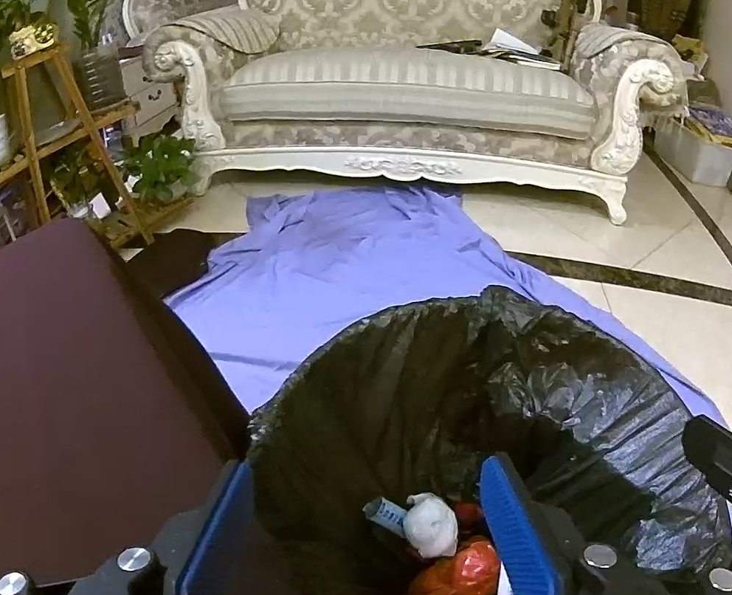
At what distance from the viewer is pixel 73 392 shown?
162mm

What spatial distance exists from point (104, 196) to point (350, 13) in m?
1.25

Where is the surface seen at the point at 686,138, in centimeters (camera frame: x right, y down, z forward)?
(164.7, -89.1, 181.9)

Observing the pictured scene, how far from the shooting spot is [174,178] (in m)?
1.36

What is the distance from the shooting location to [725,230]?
1509 mm

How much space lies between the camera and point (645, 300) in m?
1.14

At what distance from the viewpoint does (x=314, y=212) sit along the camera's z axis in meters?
1.48

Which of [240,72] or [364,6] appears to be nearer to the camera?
[240,72]

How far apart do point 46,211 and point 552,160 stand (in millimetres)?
1574

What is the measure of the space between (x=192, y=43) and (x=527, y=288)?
1.34 m

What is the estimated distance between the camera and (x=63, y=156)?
1114 mm

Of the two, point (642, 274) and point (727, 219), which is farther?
point (727, 219)

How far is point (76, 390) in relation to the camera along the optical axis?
164 mm

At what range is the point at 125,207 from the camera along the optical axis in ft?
4.54

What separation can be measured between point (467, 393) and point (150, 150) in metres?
1.45

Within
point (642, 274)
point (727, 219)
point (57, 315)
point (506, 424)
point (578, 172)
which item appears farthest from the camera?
point (727, 219)

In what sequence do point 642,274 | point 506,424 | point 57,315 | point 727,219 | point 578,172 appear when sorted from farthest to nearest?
1. point 727,219
2. point 578,172
3. point 642,274
4. point 506,424
5. point 57,315

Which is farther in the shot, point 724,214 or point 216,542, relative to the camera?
point 724,214

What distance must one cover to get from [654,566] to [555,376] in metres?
0.15

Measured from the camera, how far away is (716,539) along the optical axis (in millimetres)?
160

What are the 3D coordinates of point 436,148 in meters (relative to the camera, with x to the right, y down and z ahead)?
(0.231, -0.500, 1.435)

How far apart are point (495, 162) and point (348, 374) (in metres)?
1.32

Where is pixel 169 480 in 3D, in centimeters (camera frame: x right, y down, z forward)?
(-6.7, 6.0, 13.3)
